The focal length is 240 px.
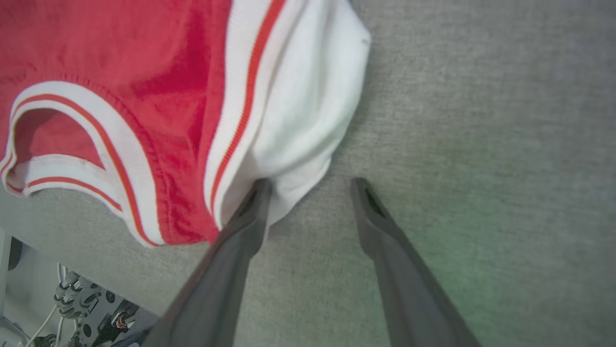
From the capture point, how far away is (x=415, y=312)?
2.38 inches

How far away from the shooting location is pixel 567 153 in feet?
0.222

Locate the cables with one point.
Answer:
(67, 299)
